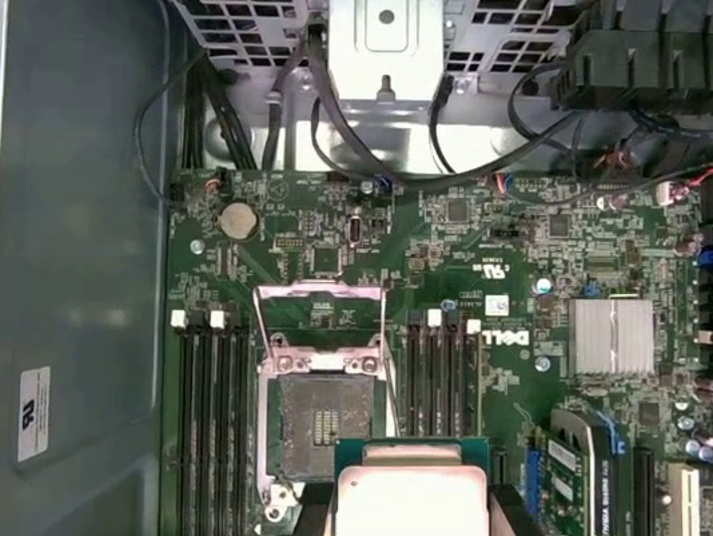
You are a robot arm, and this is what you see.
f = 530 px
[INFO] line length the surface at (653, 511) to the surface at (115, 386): 29 centimetres
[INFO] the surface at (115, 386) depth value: 25 centimetres
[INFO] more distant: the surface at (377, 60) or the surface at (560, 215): the surface at (560, 215)
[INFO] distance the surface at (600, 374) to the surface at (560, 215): 9 centimetres
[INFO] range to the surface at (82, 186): 21 centimetres
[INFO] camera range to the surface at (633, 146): 29 centimetres
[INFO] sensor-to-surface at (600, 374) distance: 29 centimetres
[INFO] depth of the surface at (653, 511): 28 centimetres
